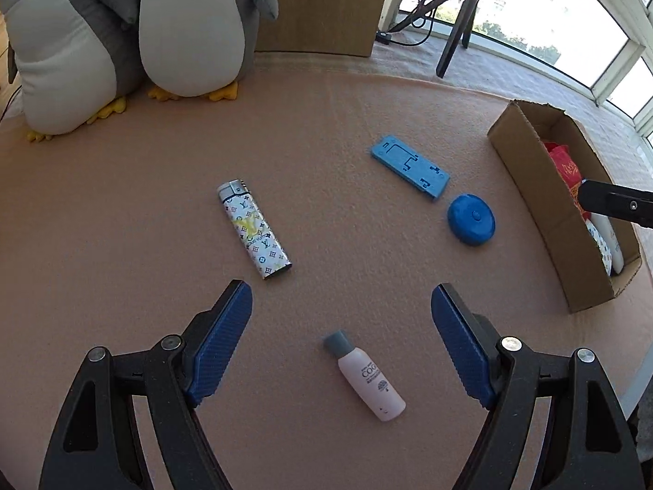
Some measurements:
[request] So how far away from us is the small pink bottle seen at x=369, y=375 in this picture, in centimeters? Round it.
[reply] About 15 centimeters from the camera.
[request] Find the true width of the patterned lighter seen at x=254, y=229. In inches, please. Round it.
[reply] Just about 1 inch.
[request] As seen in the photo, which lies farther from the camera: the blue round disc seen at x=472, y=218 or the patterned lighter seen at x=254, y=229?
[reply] It's the blue round disc.
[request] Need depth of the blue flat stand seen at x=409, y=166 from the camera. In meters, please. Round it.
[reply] Looks like 0.26 meters.
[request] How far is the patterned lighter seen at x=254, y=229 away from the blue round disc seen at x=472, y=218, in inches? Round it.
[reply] About 7 inches, straight-line.
